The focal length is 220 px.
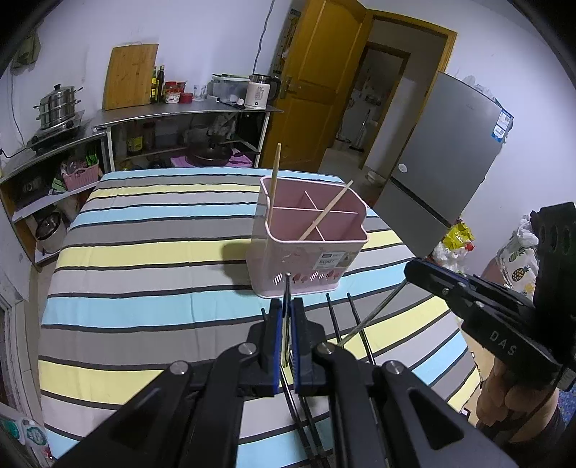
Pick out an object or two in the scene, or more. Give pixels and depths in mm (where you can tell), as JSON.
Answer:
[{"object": "pink caddy", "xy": [287, 255], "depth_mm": 263}, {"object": "black chopstick", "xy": [288, 288]}, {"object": "striped cloth", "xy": [143, 252], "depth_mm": 302}]

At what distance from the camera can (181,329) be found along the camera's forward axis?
0.802ft

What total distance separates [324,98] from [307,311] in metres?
1.90

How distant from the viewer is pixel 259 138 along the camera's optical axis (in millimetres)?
1433

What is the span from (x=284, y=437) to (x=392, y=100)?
3367mm

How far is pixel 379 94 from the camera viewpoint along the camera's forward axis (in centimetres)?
304.1

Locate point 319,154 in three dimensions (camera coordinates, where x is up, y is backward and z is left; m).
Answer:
(0.954, -2.135, -0.352)

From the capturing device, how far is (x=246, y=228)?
402 mm

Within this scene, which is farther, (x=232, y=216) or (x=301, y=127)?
(x=301, y=127)

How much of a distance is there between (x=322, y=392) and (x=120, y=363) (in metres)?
0.26

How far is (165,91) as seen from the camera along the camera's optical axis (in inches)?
39.63

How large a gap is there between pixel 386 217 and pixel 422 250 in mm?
315

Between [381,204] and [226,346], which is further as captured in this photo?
[381,204]

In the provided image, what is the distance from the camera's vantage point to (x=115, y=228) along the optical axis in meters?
0.31

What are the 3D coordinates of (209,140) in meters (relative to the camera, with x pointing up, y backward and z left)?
(0.752, -1.371, 0.532)

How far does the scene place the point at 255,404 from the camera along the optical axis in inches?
8.10

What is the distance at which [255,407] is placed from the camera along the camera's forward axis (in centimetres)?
20.3
